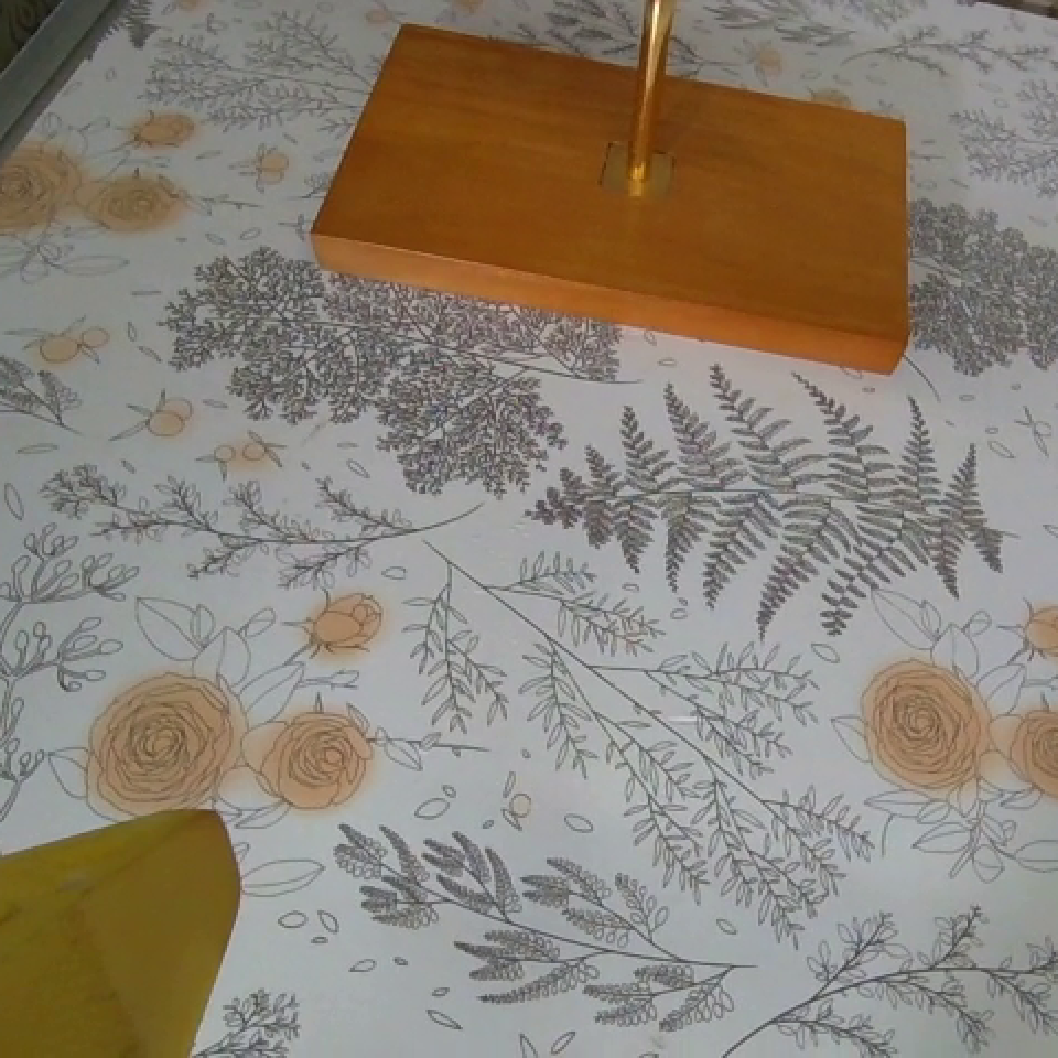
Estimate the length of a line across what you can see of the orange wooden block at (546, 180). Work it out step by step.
Physical size ≈ 21.1 cm
Edges: (349, 144), (906, 247)
Apparent size = √((906 − 349)² + (247 − 144)²) = 566 px
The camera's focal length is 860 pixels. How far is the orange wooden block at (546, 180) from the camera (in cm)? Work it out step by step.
Distance = focal length × physical size / apparent size = 860 × 21.1 / 566 = 32.1 cm
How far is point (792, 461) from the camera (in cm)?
29.4
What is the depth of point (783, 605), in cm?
27.0
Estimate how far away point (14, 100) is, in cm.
33.1
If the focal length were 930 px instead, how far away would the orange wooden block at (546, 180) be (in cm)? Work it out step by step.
Distance = focal length × physical size / apparent size = 930 × 21.1 / 566 = 34.7 cm
